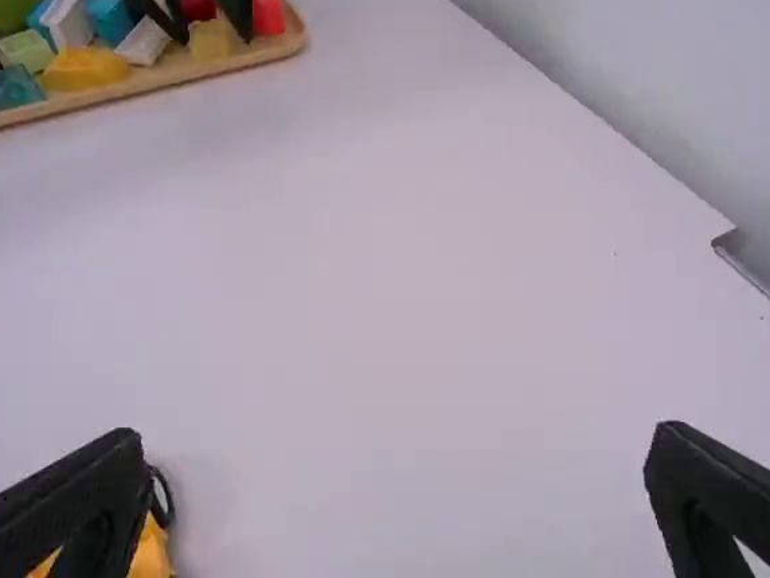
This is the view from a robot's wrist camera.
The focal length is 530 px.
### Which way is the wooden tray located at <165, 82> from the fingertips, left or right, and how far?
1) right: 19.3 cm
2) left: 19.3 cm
2

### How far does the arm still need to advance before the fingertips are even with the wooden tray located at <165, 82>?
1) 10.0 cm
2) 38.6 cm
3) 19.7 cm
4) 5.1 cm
2

